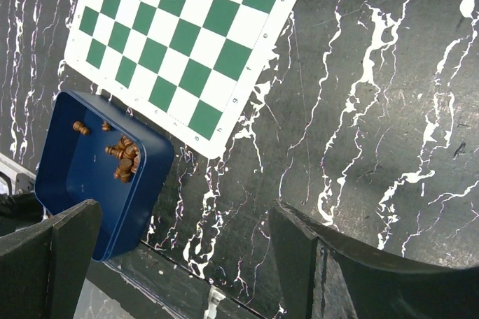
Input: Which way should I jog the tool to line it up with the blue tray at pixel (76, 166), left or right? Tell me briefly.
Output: Looks like left.
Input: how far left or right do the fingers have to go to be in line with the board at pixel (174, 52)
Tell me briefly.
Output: Around 19mm to the left.
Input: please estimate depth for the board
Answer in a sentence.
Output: Its depth is about 379mm.
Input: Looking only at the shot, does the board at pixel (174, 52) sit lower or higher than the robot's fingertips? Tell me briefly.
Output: In the shot, the board at pixel (174, 52) appears higher than the robot's fingertips.
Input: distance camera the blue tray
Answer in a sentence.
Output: I'd say 503mm.
